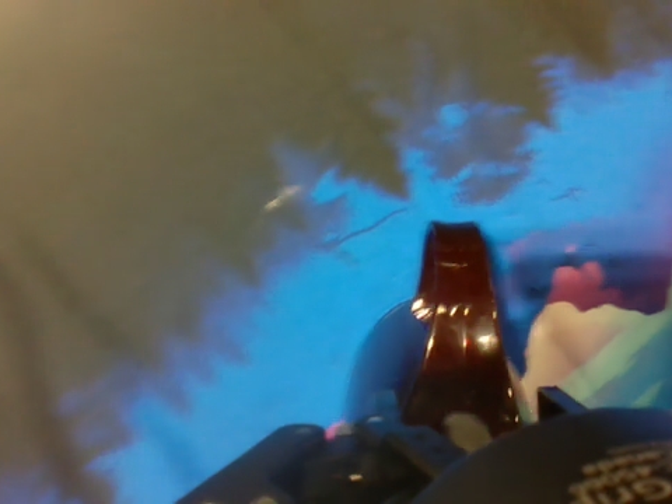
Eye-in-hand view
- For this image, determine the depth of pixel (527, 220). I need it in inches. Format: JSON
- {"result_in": 15.0}
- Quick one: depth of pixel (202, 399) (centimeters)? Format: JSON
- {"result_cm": 40.2}
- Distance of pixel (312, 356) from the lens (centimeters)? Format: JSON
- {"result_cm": 39.6}
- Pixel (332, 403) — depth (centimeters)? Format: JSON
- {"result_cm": 39.6}
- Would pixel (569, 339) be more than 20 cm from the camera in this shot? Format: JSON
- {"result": true}
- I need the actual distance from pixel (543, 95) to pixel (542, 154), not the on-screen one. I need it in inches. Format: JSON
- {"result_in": 1.4}
